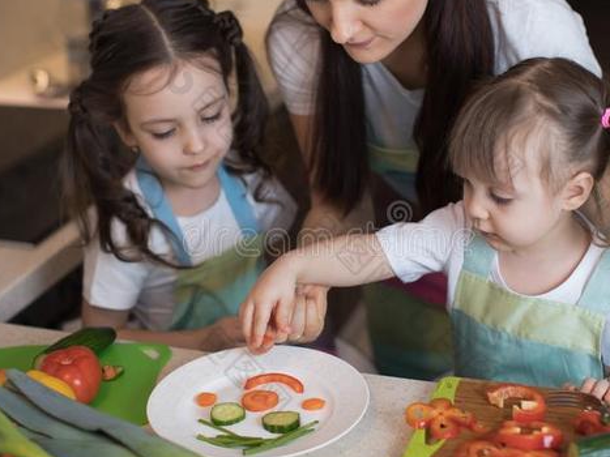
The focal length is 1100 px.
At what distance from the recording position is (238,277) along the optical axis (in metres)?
1.64

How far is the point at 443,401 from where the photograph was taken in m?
1.13

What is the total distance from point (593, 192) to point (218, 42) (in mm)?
582

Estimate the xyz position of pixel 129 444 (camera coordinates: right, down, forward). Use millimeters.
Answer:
(-158, 196, 1000)

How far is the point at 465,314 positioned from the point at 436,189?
7.7 inches

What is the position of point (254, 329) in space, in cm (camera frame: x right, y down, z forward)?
(-6, 12, 126)

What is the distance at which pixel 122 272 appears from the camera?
1.59 m

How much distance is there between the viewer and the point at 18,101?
218 centimetres

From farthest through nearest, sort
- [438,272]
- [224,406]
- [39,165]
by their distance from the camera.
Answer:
[39,165], [438,272], [224,406]

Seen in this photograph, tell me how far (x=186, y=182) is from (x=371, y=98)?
11.6 inches

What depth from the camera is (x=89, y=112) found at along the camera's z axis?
1.58 meters

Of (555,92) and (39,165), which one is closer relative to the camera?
(555,92)

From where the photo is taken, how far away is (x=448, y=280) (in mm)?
1418

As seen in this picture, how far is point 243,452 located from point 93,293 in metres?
0.56

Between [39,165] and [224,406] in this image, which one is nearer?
[224,406]

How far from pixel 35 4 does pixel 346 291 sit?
2.97 ft

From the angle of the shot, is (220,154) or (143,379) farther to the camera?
(220,154)

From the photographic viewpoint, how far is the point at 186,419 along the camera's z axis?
3.84ft

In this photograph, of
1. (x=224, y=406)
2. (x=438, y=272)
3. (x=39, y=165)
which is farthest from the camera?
(x=39, y=165)

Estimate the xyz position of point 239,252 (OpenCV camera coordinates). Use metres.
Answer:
(-0.10, 0.04, 1.65)

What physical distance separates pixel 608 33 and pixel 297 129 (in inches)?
53.9

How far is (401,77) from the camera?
1568 mm

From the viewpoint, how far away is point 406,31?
54.0 inches
